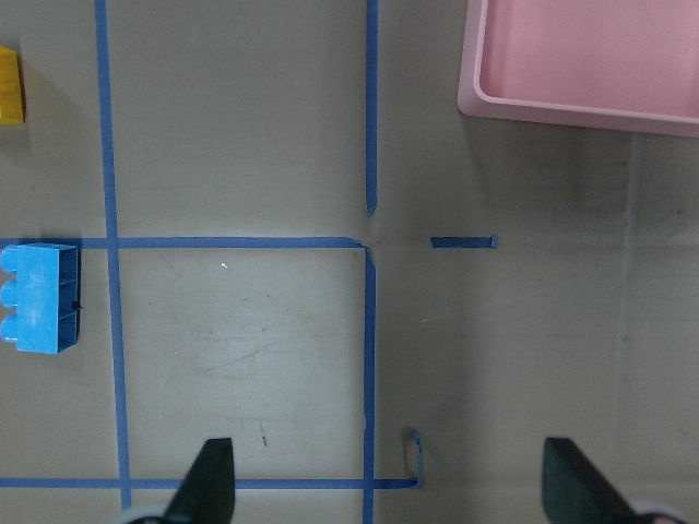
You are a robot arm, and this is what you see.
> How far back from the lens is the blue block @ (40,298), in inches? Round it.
~18 inches
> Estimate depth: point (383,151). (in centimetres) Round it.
~46 centimetres
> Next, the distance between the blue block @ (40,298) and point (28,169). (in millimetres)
~121 millimetres
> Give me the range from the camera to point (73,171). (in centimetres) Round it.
~46 centimetres
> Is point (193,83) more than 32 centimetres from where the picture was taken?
yes
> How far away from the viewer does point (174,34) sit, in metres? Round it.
~0.45 metres
